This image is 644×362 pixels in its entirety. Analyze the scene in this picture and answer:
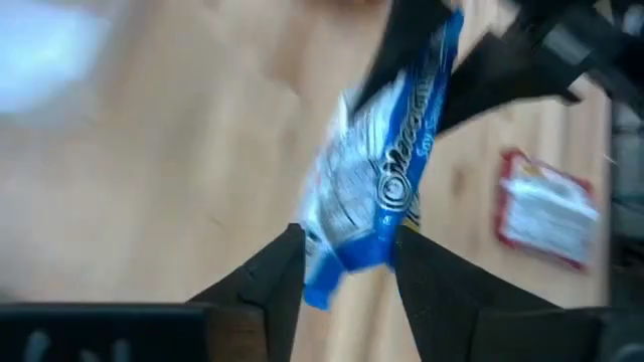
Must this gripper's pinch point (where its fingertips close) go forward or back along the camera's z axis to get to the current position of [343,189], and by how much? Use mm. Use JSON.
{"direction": "forward", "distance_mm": 20}

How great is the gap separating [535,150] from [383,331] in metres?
0.294

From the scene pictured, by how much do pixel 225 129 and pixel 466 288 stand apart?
23.8cm

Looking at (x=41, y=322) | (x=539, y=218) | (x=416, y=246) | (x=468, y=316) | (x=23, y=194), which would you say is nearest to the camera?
(x=41, y=322)

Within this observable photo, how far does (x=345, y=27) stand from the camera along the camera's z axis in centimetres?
32.3

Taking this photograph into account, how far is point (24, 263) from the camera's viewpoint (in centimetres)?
20.8

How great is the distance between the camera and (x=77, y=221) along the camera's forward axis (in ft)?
0.726

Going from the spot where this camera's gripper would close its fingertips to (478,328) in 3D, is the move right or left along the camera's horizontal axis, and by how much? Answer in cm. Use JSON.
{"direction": "right", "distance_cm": 1.8}

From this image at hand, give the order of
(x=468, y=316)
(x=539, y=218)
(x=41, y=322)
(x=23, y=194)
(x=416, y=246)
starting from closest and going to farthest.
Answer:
1. (x=41, y=322)
2. (x=468, y=316)
3. (x=416, y=246)
4. (x=23, y=194)
5. (x=539, y=218)

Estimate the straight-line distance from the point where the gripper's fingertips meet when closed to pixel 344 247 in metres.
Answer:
0.016

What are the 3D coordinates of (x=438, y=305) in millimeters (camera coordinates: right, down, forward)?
(26, 28, 74)

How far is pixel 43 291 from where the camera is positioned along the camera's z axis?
0.210 meters

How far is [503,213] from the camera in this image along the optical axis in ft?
1.176

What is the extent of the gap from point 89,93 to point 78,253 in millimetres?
114

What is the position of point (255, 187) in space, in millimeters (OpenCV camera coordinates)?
(-57, 3, 269)

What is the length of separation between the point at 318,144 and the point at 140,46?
161mm

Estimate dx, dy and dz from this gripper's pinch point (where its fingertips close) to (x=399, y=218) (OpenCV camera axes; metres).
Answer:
(0.017, -0.007, 0.007)

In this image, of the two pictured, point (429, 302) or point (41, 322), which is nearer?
point (41, 322)

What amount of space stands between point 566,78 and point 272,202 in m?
0.209

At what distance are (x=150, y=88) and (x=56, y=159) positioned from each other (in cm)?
8.0

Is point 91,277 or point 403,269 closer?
point 403,269

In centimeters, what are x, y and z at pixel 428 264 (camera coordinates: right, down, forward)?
(2.5, 1.9, 7.7)

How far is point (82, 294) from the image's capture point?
21.7 centimetres

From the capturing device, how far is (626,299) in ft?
1.379

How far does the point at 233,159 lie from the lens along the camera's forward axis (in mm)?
266

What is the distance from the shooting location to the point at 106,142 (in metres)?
0.233

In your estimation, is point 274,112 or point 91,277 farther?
point 274,112
